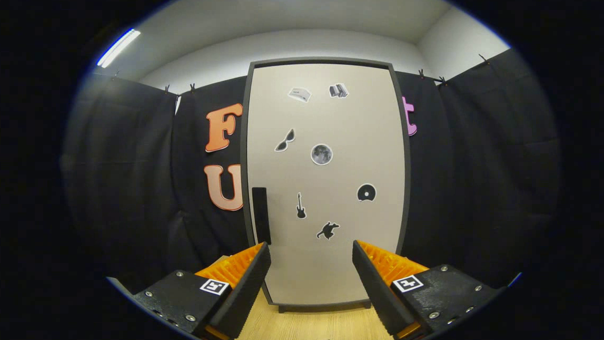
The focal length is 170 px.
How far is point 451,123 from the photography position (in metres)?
0.739

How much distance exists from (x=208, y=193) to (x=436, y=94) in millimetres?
1663

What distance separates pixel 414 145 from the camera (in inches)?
32.49

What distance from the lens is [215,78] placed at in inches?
40.12

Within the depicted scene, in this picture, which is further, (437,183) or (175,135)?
(175,135)

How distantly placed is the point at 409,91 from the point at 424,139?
0.367m

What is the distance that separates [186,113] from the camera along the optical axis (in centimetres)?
96.1

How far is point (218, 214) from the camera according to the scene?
36.26 inches

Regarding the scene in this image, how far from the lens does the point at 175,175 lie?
0.932m

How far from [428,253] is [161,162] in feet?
6.282

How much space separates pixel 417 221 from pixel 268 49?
1.742 meters

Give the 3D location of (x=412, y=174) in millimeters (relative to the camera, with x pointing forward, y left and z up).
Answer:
(823, -615, -24)

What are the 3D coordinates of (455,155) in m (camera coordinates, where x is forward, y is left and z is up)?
(0.734, -0.925, 0.106)

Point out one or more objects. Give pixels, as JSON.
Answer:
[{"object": "wooden floor", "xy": [304, 329]}, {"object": "dark handle", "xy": [260, 215]}]

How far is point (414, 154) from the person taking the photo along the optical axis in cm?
82.4

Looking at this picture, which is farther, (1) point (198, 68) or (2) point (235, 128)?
(1) point (198, 68)

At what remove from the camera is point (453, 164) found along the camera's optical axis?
2.438 ft
